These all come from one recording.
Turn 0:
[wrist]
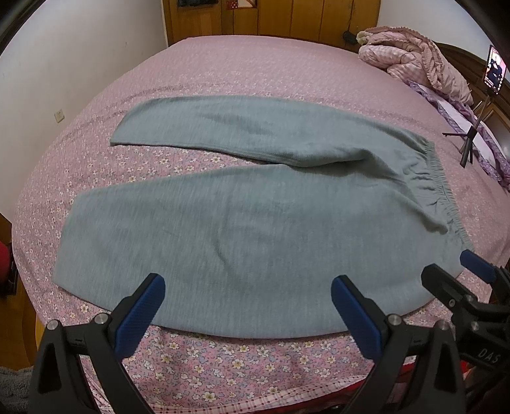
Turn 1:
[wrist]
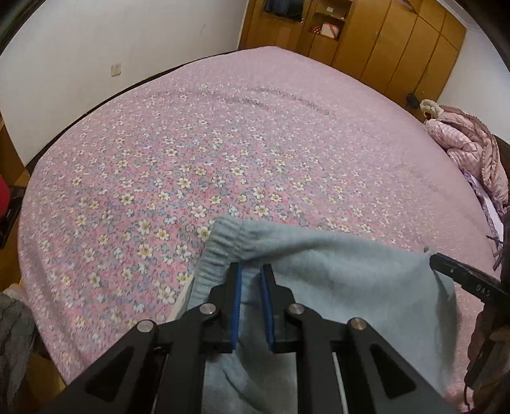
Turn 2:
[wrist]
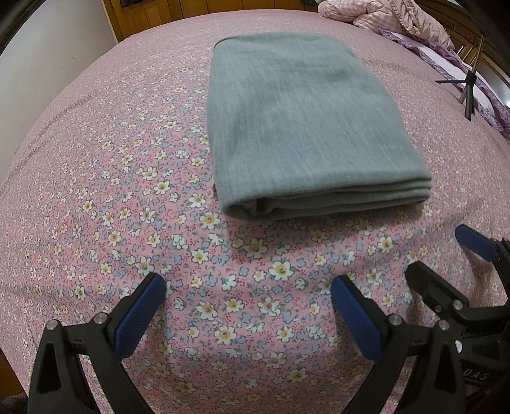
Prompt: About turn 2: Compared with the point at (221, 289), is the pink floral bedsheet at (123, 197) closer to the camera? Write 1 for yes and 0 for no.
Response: 0

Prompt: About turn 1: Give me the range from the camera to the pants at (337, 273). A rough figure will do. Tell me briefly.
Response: Somewhere near 14 cm.

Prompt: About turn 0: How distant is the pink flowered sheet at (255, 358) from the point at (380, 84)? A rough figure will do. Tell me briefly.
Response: roughly 95 cm

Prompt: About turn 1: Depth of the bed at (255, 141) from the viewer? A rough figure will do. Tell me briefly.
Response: Maybe 21 cm.

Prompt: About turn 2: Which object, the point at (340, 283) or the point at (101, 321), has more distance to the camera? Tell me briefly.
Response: That would be the point at (340, 283).

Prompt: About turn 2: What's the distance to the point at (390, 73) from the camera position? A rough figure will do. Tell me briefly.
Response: Around 24 cm.

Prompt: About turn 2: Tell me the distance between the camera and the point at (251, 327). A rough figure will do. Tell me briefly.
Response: The point at (251, 327) sits about 10 cm away.

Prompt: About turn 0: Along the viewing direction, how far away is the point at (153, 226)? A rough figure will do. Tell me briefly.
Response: 20 cm or so.

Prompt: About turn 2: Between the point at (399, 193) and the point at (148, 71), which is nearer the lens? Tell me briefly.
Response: Should be the point at (399, 193).

